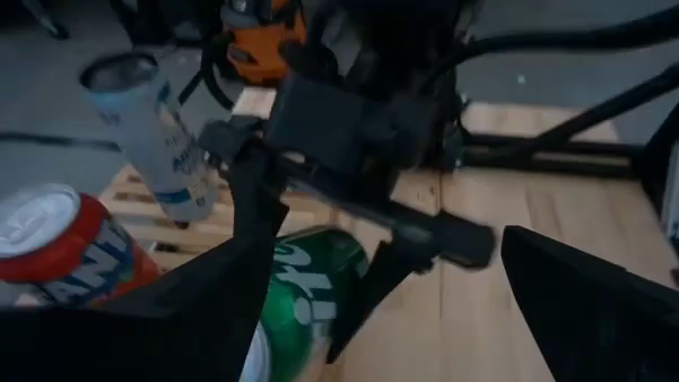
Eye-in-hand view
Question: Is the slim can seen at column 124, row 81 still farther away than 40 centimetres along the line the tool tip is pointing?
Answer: nope

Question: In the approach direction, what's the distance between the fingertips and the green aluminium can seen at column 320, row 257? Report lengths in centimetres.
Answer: Only counting the approach direction, the green aluminium can seen at column 320, row 257 is forward of the fingertip plane by 6.2 centimetres.

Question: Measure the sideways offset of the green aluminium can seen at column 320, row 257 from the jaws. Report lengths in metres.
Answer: The left-right offset of the green aluminium can seen at column 320, row 257 with respect to the end effector is 0.032 metres left.

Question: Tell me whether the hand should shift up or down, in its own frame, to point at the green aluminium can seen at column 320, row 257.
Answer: In gripper coordinates, the vertical direction toward the green aluminium can seen at column 320, row 257 is down.

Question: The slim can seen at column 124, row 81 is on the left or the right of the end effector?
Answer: The slim can seen at column 124, row 81 lies to the gripper's left.

